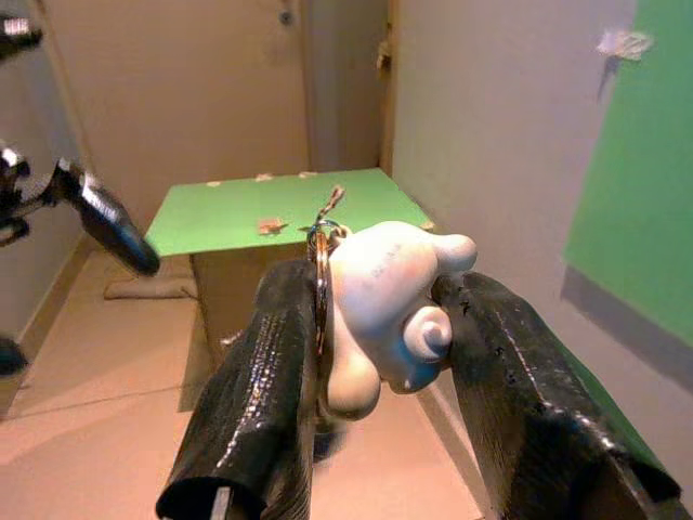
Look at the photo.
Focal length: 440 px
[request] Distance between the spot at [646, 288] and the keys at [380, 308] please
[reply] 46.0 cm
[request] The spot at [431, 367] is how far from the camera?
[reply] 9.4 cm
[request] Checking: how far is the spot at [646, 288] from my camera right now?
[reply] 44.1 cm
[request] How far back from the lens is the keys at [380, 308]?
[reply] 8.9 cm
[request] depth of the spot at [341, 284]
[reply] 9.2 cm
